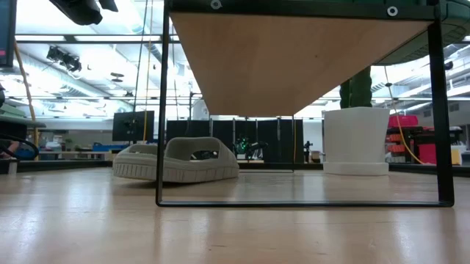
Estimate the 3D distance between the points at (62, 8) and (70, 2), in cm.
2.0
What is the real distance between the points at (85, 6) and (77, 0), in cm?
1.4
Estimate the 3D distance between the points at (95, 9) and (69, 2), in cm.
4.7
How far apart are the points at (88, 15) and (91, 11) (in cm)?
1.0
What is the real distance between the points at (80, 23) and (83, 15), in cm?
2.8
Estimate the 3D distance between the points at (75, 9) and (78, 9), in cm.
0.4
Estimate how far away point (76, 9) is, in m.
0.407
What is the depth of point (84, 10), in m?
0.417
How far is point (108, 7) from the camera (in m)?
0.437
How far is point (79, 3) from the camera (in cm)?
40.3
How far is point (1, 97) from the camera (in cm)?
41.3
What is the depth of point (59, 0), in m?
0.393
